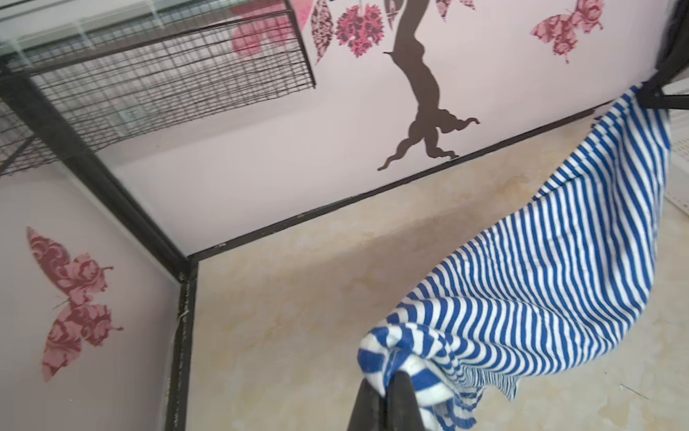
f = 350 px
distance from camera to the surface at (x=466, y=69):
66.5 centimeters
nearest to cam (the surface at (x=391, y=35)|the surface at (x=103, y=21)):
the surface at (x=103, y=21)
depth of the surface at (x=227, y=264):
72.1 centimeters
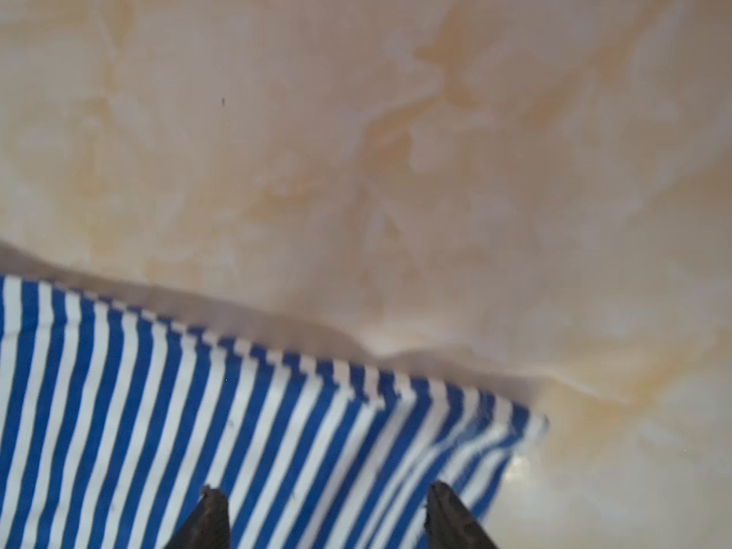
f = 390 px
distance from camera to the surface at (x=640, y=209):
10.8 centimeters
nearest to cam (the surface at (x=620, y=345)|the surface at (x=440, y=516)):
the surface at (x=440, y=516)
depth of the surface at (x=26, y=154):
10.1 centimeters
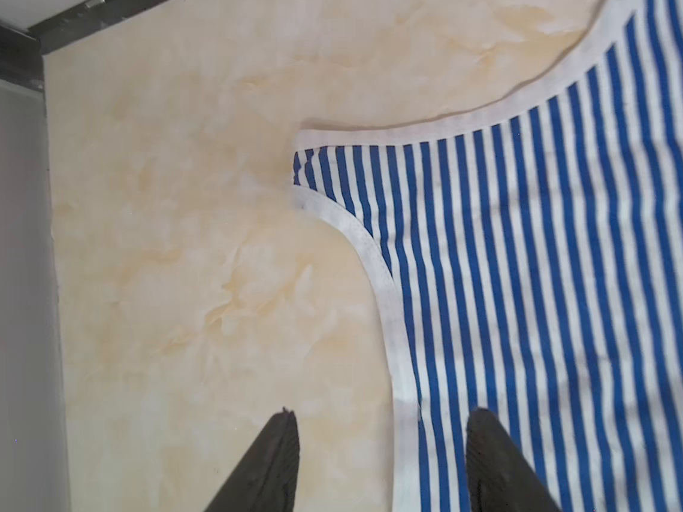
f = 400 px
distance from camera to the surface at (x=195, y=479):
27.1 centimeters
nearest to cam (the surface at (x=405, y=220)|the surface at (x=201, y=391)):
the surface at (x=405, y=220)
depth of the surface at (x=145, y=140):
28.5 centimeters
